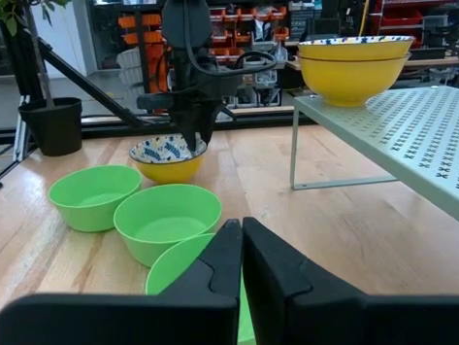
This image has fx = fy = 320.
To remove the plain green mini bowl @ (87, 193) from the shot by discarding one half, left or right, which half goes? Left
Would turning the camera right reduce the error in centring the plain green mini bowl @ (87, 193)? No
